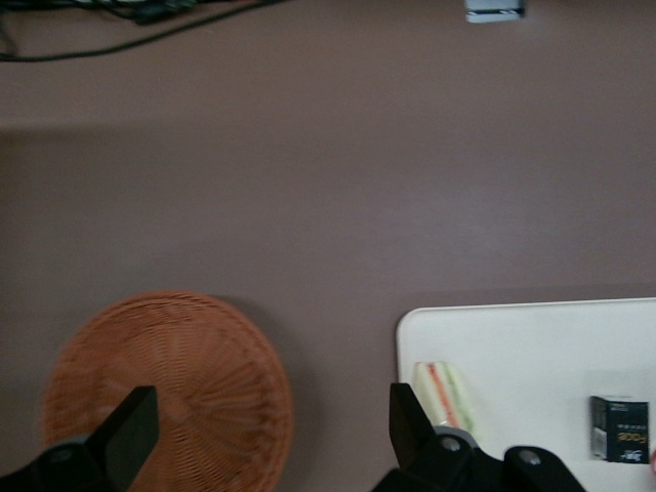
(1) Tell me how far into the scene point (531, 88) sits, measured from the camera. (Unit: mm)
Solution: 548 mm.
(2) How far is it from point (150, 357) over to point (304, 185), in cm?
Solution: 29.7 cm.
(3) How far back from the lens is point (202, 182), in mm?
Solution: 535 mm.
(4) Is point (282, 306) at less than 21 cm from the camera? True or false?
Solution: False.
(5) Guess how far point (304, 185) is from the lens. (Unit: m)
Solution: 0.534 m.
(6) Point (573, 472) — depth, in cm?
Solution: 48.6 cm.
